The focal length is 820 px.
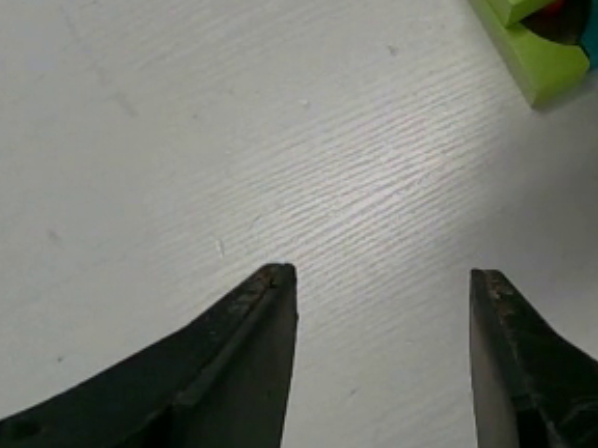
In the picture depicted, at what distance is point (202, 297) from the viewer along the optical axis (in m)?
0.35

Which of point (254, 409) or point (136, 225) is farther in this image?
point (136, 225)

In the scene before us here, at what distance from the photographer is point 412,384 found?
330mm

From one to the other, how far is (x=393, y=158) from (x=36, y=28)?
174mm

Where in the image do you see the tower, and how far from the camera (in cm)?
(551, 1), 31.5 cm

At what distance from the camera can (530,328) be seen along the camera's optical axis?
4.24 inches

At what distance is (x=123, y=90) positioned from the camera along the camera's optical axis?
1.220ft

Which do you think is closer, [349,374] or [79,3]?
[349,374]

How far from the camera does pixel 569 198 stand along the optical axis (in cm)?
32.9

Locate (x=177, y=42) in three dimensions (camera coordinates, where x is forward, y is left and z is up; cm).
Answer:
(37.1, 5.3, 8.1)

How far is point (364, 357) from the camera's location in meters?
0.34

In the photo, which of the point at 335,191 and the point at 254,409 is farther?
the point at 335,191

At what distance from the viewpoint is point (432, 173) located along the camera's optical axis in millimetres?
341

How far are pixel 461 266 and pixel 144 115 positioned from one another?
6.06 inches

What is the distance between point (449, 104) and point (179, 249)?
0.429 ft

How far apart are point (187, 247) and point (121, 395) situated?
0.877 feet

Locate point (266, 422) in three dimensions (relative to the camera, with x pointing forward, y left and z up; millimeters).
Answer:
(126, 5, -30)

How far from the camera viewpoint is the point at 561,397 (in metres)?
0.08
